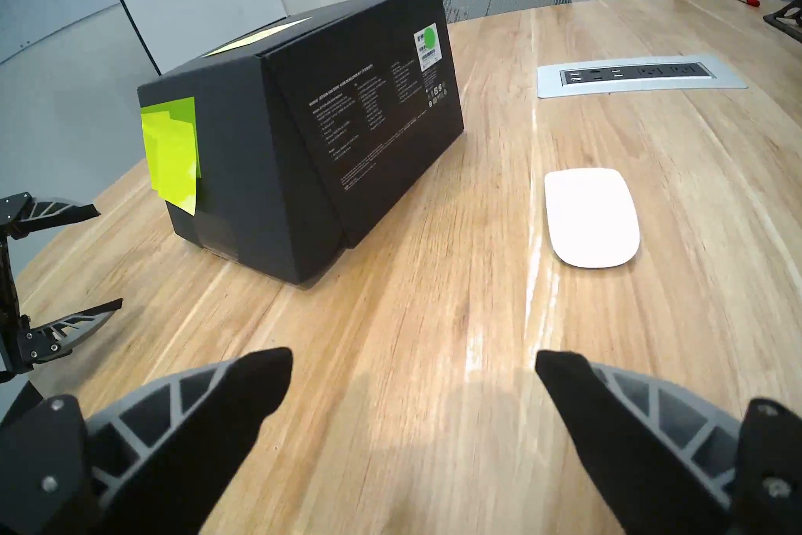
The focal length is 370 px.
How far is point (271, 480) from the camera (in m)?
0.179
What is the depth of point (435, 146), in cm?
37.6
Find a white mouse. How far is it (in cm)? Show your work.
Location: (593, 226)
Endpoints: (547, 221), (636, 214)
Apparent span = √((636 − 547)² + (221 − 214)²) = 89 px
Real span ≈ 6.0 cm
Depth = focal length × real span / apparent span = 370 × 6.0 / 89 = 24.9 cm
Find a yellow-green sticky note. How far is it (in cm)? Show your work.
Location: (168, 122)
Endpoints: (167, 102), (176, 205)
Apparent span = √((176 − 167)² + (205 − 102)²) = 103 px
Real span ≈ 8.9 cm
Depth = focal length × real span / apparent span = 370 × 8.9 / 103 = 32.0 cm
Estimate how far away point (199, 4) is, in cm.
187.6
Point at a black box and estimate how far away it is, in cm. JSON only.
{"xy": [322, 117], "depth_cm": 25.1}
